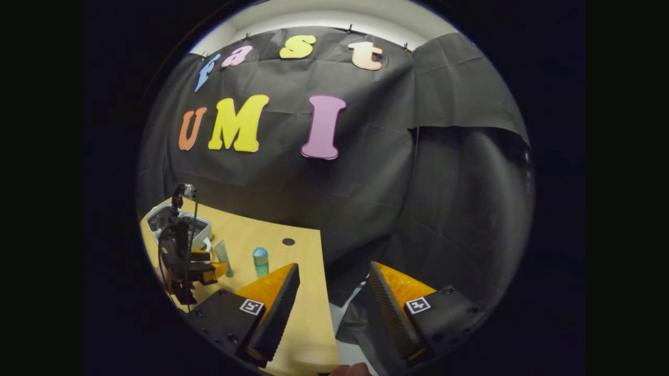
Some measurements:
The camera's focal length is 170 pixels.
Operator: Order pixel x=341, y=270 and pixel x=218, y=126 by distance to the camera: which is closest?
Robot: pixel x=218, y=126
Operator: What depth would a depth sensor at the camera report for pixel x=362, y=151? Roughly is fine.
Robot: around 74 centimeters
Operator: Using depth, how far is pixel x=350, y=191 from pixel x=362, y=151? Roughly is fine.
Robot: around 22 centimeters
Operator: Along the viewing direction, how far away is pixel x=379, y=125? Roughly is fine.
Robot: around 71 centimeters
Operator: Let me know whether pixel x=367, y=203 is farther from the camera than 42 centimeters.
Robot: yes
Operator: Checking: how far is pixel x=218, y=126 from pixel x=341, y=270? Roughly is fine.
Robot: around 114 centimeters
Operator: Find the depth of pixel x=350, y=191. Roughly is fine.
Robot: around 80 centimeters
